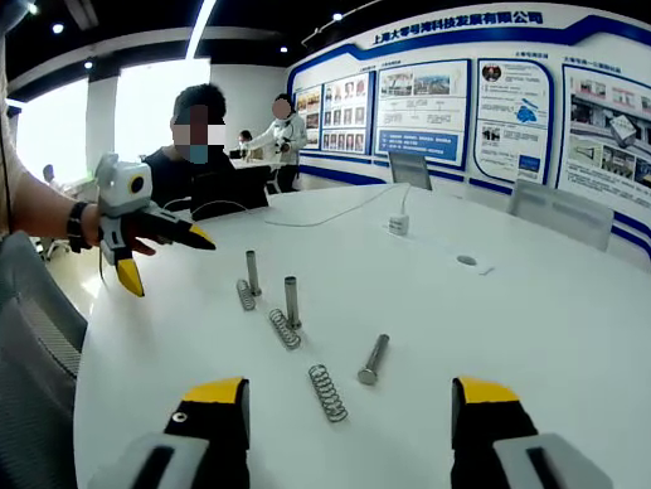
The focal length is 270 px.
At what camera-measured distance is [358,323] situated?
279 mm

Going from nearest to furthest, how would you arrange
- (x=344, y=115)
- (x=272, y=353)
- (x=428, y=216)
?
1. (x=272, y=353)
2. (x=428, y=216)
3. (x=344, y=115)

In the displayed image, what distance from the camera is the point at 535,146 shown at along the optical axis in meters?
1.41

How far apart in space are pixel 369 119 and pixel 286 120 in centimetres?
99.3

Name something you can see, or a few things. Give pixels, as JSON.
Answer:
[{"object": "dark band", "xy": [73, 226]}]

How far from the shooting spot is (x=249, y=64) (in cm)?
384.5

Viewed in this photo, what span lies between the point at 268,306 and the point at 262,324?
0.113 ft

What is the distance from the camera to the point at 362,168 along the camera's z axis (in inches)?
123.85

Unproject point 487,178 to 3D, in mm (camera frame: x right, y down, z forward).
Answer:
(1310, -560, 1834)

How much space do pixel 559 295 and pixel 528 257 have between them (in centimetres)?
16.2

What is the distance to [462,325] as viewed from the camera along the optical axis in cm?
26.5

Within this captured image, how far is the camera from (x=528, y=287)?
0.34m

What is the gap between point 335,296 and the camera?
328 mm

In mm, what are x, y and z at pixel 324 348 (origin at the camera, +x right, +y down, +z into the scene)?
(-2, 100, 242)

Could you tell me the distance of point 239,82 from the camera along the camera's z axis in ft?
12.75

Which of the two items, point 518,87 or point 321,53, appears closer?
point 518,87

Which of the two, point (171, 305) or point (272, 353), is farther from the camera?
point (171, 305)

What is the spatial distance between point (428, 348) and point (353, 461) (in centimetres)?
14.1
